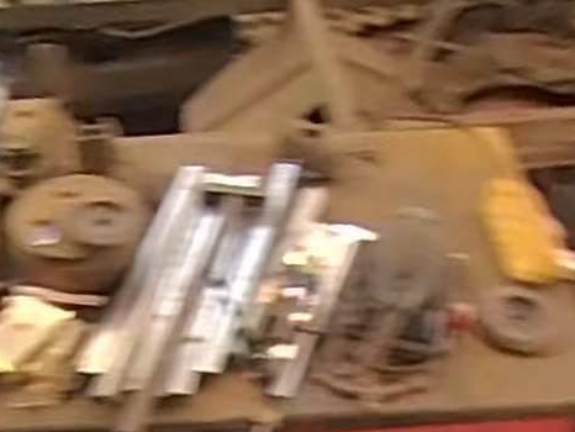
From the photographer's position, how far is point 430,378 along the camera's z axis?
102.8 centimetres

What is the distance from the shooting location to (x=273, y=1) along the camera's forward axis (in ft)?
6.636

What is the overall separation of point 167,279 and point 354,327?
22.2cm

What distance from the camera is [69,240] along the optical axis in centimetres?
104.9

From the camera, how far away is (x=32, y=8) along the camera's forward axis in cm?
190.6

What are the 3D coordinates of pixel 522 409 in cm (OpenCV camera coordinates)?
(25.2, 20.8, 103.6)

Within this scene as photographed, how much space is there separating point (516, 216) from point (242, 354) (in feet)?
1.319

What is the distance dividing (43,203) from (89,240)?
0.091m

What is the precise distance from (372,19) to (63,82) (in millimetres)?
746

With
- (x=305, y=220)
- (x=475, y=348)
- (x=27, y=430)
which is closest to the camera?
(x=27, y=430)

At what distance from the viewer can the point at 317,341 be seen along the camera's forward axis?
1.046 m

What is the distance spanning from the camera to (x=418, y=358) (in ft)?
3.387

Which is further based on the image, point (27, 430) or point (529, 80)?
point (529, 80)

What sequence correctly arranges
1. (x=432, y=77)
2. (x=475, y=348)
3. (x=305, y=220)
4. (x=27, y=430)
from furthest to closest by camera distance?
(x=432, y=77) > (x=305, y=220) > (x=475, y=348) > (x=27, y=430)

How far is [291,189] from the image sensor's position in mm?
1256

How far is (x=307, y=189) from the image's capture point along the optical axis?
125.9 centimetres

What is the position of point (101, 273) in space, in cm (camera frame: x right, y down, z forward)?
(-21.4, 6.6, 107.2)

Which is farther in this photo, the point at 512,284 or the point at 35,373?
the point at 512,284

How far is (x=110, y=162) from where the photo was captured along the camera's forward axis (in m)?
1.259

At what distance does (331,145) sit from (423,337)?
37.3 cm

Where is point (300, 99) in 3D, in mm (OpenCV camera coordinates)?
(23, -218, 1788)

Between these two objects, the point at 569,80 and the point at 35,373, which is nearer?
the point at 35,373

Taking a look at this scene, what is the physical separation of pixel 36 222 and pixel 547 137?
2.875 feet
